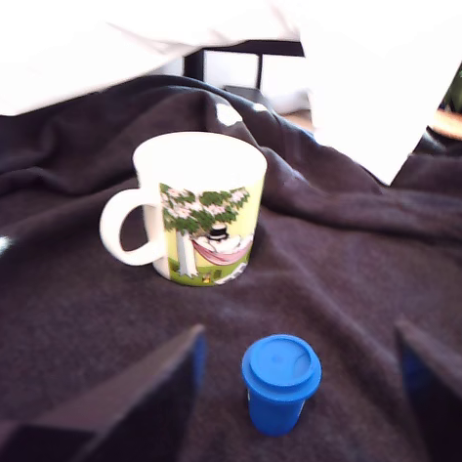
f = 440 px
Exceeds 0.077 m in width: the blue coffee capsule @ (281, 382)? Nope
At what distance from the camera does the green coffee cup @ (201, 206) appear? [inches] The camera is separated from the green coffee cup @ (201, 206) by 10.1 in.
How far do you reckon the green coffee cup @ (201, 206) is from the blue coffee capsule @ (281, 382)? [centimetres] Straight-line distance, the green coffee cup @ (201, 206) to the blue coffee capsule @ (281, 382): 11.4 cm.
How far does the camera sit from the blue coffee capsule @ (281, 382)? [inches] Along the camera's viewing axis, the blue coffee capsule @ (281, 382) is 7.4 in out.
